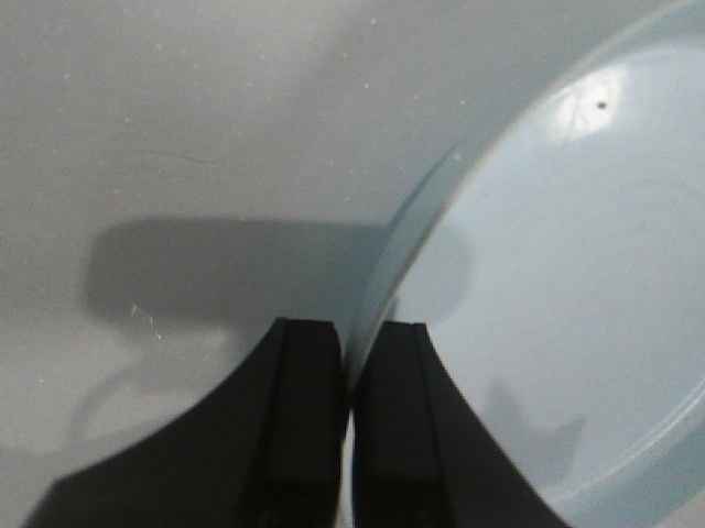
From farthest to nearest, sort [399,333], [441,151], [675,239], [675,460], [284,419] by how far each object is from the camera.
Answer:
[675,460]
[675,239]
[441,151]
[399,333]
[284,419]

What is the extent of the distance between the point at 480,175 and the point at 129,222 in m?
0.079

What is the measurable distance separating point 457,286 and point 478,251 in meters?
0.010

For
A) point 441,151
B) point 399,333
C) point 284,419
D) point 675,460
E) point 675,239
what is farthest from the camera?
point 675,460

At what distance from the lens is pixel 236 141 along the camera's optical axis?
11.6 cm

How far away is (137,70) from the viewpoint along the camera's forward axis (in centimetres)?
10.4

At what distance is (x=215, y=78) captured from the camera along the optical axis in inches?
4.32

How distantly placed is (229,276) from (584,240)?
9.3 centimetres

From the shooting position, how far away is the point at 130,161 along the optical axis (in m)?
0.110

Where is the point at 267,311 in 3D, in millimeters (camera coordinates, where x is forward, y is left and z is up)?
(134, 21, -18)

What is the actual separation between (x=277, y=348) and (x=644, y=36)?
110mm

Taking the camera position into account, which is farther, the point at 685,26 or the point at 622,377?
the point at 622,377

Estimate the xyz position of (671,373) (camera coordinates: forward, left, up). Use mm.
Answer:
(182, -106, -45)

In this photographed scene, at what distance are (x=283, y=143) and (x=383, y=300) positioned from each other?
45mm

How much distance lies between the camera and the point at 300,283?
5.30 inches

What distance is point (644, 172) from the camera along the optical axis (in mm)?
143

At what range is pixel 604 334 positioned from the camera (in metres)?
0.164

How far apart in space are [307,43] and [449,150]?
0.043 meters

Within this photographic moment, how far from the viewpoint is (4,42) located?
96 mm

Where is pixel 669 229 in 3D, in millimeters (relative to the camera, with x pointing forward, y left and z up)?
(155, -90, 3)

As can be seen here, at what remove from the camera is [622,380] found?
0.575 feet

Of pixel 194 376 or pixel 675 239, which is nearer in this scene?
pixel 194 376

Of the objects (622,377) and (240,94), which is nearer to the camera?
(240,94)
